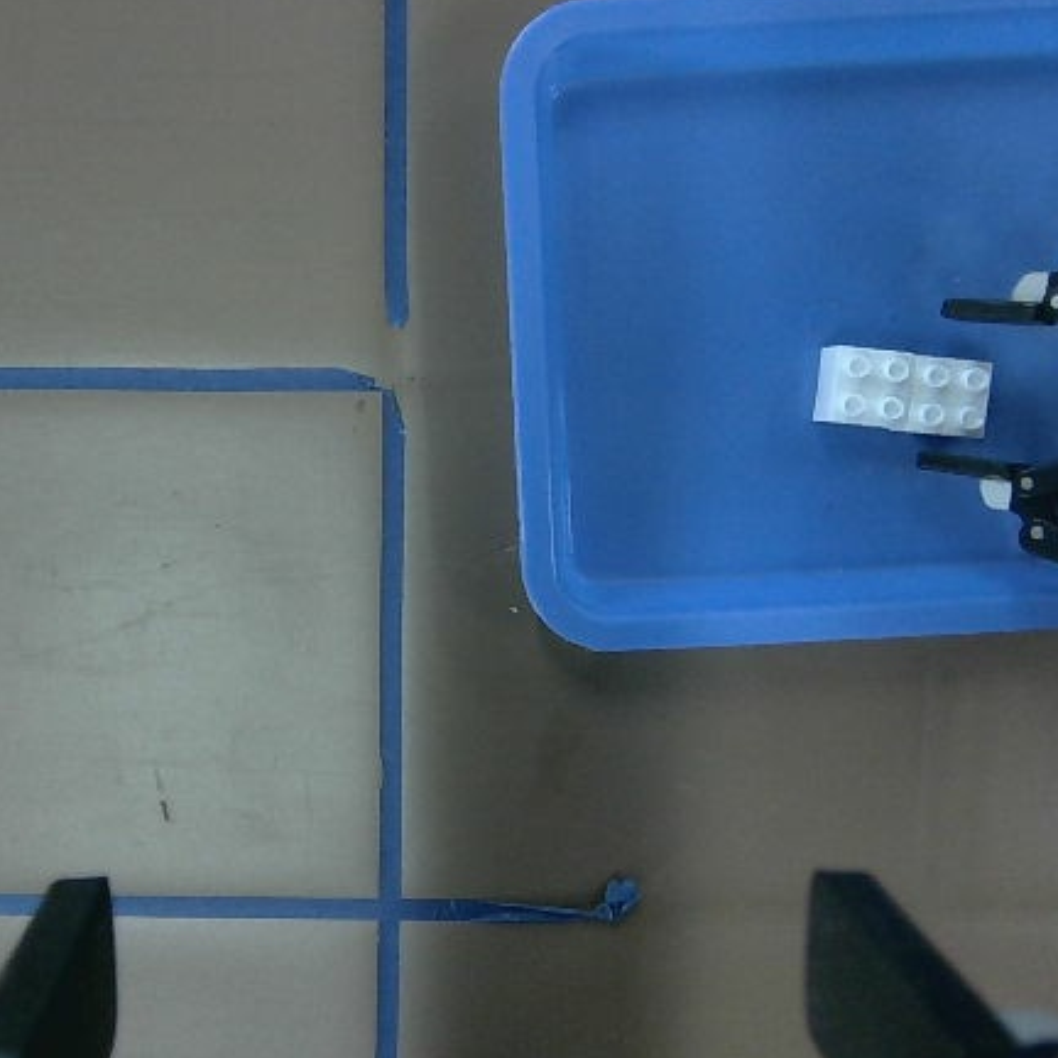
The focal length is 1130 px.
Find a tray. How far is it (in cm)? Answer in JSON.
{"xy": [755, 180], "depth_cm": 48.8}
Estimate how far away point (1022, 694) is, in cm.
50.2
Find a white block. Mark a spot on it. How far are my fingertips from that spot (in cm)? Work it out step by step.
Where the fingertips would meet: at (466, 886), depth ~ 16.0 cm
White block: at (870, 388), depth ~ 47.5 cm
Forward = object depth - fingertip depth = 47.5 - 16.0 = 31.5 cm
Right of the fingertips ~ 19.3 cm
Down from the fingertips ~ -9.4 cm
Distance = sqrt(forward**2 + right**2 + down**2) = sqrt(31.5**2 + 19.3**2 + (-9.4)**2) = 38.1 cm
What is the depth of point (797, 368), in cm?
49.4
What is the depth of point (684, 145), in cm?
48.7
